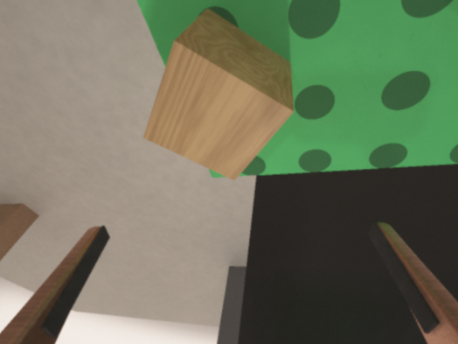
### Estimate the camera's range to the block. Tell me briefly.
Roughly 101 millimeters.

### Is the spot at pixel <325, 165> located on the left relative to the gripper in this image?
No

### Which way is the spot at pixel <287, 305> from the gripper, left or right? Tell me briefly.
Going by the photo, right.

### Quick one: lateral offset from the jaws to the block? Tell me briefly.
From here, 8 millimeters left.

